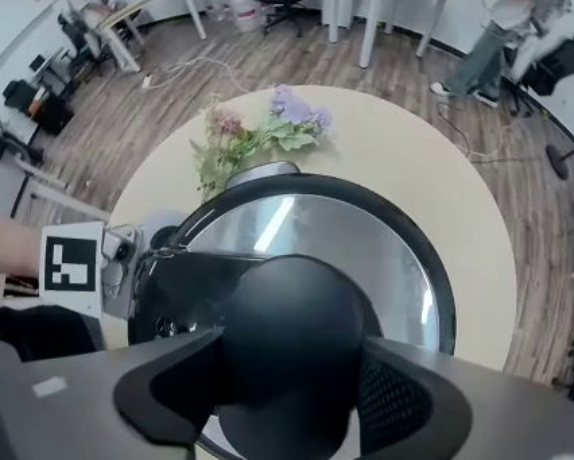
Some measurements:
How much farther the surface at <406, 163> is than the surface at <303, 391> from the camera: 12.4 inches.
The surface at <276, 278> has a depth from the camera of 4.0 inches.
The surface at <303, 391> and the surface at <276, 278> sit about 2.7 inches from each other.
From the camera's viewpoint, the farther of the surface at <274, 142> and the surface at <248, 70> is the surface at <248, 70>.
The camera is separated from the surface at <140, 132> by 61.9 inches.
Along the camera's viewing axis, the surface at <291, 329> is 3.9 inches out.
